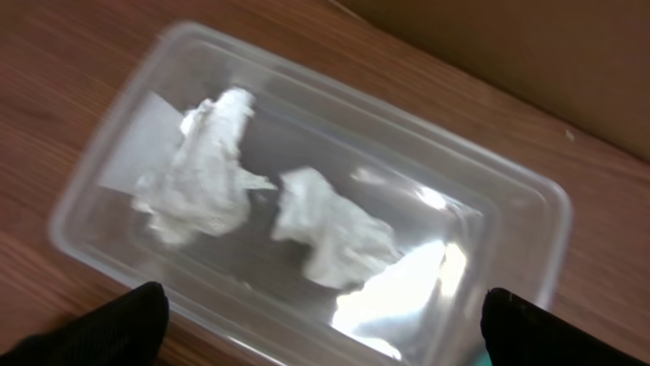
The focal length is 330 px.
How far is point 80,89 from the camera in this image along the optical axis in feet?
1.146

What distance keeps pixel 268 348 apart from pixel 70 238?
7.30 inches

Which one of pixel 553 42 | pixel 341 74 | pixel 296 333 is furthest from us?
pixel 341 74

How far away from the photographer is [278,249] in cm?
31.8

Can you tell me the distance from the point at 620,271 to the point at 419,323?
0.668ft

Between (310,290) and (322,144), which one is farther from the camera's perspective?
(322,144)

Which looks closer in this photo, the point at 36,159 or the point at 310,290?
the point at 310,290

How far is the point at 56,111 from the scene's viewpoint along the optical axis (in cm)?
34.5

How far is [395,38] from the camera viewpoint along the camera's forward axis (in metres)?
0.361

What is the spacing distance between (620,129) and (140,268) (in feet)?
1.562

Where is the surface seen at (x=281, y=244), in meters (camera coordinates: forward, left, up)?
(0.318, 0.043, -0.058)

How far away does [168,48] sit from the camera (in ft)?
0.793

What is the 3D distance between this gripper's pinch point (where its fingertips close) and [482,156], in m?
0.185

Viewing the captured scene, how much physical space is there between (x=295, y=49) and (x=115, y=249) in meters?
0.275

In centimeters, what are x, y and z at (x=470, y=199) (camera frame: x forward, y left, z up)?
(32.4, -14.2, -1.6)

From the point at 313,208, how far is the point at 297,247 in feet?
0.176

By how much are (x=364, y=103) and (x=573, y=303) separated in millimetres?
280

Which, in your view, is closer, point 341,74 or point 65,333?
point 65,333

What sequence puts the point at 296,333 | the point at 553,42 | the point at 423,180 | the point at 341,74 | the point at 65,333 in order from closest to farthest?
the point at 65,333 → the point at 553,42 → the point at 296,333 → the point at 423,180 → the point at 341,74

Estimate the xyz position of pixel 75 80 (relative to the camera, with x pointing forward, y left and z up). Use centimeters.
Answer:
(35.1, 26.9, 11.1)

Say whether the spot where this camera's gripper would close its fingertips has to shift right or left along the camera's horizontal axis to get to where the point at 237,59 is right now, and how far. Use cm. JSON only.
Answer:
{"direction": "left", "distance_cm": 6.7}

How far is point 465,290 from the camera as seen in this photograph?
313mm

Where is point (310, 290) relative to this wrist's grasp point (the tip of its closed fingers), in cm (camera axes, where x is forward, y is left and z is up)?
(21.6, 1.4, -6.7)

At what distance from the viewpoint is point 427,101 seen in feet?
1.141

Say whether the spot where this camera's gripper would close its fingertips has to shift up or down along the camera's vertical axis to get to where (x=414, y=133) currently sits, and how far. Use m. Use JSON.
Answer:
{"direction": "up", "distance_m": 0.070}

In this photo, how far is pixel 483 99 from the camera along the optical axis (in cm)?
34.8

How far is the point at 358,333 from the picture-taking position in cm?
30.5
